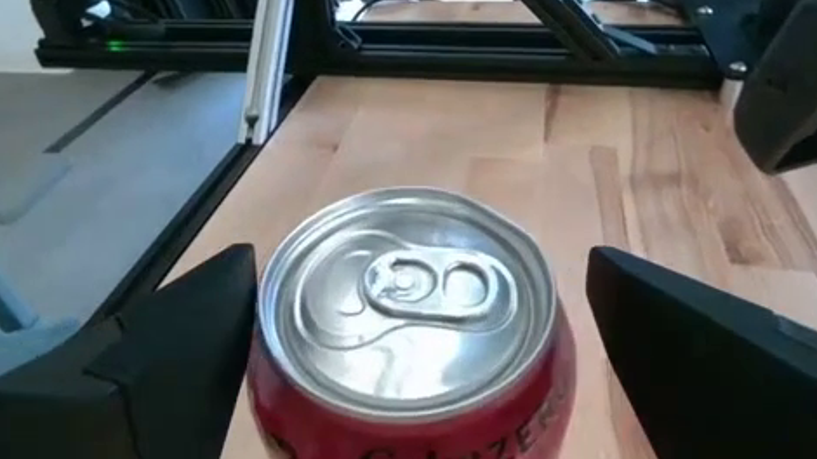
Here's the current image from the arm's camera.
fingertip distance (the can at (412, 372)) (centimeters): 2.5
